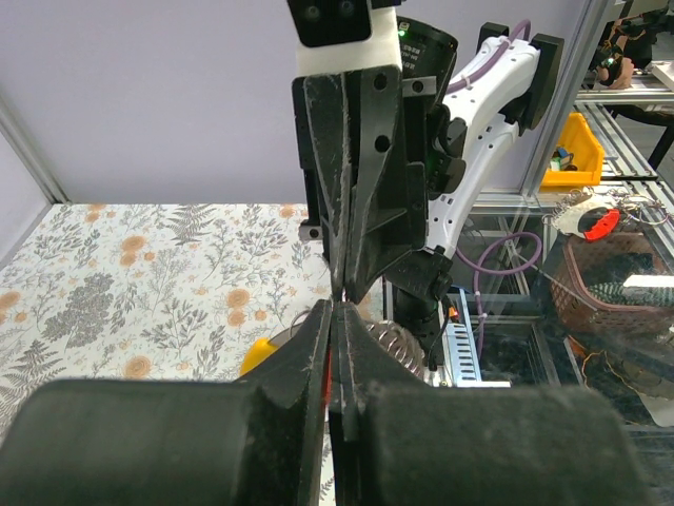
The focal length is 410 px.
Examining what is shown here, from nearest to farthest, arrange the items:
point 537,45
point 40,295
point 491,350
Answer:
point 537,45 → point 491,350 → point 40,295

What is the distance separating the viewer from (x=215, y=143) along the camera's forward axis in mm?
810

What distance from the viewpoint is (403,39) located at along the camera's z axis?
0.907ft

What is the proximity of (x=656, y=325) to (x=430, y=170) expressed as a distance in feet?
1.749

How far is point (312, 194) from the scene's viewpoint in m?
0.249

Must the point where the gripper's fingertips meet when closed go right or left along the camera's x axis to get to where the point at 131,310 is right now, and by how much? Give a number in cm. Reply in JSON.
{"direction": "left", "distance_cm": 34.4}

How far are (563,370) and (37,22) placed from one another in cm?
98.6

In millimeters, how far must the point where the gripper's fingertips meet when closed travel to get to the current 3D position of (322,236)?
87

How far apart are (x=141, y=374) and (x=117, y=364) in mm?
47

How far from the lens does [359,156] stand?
7.91 inches

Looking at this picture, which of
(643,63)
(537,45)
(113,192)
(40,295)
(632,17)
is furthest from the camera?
(643,63)

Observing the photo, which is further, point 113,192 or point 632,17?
point 632,17

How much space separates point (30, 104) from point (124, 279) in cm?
39.2

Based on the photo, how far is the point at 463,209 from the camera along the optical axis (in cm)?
53.1

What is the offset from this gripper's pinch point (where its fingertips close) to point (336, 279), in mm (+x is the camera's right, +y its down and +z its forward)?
(2, -10, 22)

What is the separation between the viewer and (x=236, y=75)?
71.1cm

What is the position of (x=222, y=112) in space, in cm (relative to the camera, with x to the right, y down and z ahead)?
(-21.8, -27.3, 76.3)

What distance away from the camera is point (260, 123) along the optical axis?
77.5cm

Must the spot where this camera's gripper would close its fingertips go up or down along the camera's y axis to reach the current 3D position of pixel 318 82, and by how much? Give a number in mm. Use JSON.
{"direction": "up", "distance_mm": 110}

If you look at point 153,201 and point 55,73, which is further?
point 153,201

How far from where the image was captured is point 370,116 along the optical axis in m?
0.204

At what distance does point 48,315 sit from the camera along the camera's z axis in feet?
2.217

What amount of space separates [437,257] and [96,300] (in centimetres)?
57.3

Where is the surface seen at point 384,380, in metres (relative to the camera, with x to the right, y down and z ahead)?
(0.009, 0.023, 0.078)

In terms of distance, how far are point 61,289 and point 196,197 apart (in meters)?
0.321

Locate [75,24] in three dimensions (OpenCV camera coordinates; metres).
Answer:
(-0.434, -0.383, 0.665)
